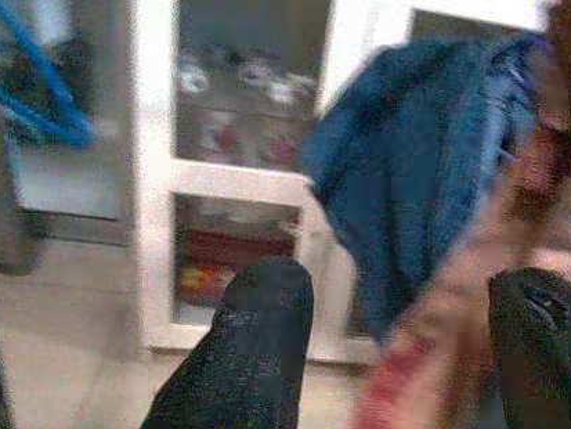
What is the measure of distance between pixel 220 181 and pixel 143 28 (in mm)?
267

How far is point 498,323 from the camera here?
0.291 ft

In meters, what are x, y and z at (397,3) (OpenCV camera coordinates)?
(0.174, -0.325, 0.859)

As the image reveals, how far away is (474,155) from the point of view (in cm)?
49.9

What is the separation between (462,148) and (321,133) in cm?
18.2

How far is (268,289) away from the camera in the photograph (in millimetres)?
85

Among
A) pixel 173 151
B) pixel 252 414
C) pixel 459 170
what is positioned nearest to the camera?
pixel 252 414

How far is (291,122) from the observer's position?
99.4 cm

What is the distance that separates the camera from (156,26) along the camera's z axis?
88.2 centimetres

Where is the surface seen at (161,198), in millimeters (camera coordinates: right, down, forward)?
(-211, -26, 996)

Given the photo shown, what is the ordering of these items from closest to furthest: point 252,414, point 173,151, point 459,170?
point 252,414 → point 459,170 → point 173,151

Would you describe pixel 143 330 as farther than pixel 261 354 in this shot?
Yes

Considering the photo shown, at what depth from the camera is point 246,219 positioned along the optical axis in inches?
43.08

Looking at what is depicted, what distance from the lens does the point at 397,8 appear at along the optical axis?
0.863 metres

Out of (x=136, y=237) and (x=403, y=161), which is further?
(x=136, y=237)

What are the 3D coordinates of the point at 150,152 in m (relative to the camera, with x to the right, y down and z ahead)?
(-0.221, -0.100, 0.960)

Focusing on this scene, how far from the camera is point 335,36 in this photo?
2.898 feet

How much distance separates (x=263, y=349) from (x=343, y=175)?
1.908ft

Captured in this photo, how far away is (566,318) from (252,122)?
96.8 centimetres

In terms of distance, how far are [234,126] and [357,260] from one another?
1.472 feet

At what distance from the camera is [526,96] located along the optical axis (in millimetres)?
515

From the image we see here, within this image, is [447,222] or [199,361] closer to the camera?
[199,361]
